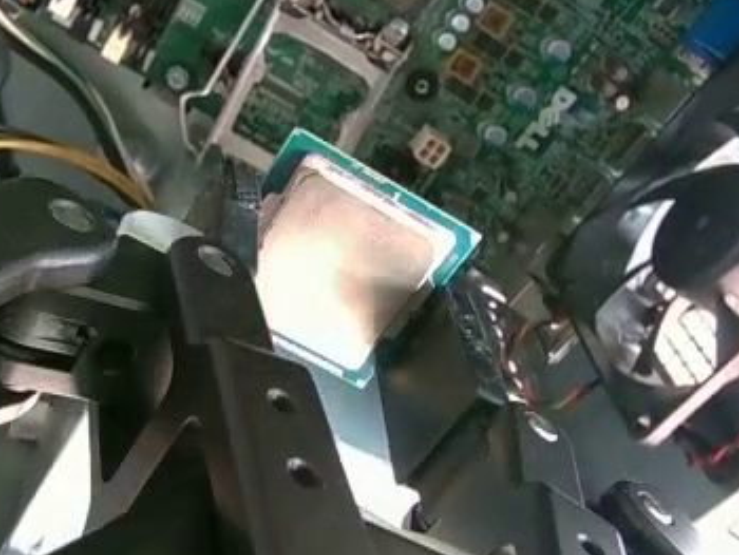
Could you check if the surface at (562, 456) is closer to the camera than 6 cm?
nope
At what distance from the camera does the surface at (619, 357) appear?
24.9 cm
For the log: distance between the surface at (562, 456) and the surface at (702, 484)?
11.4 cm
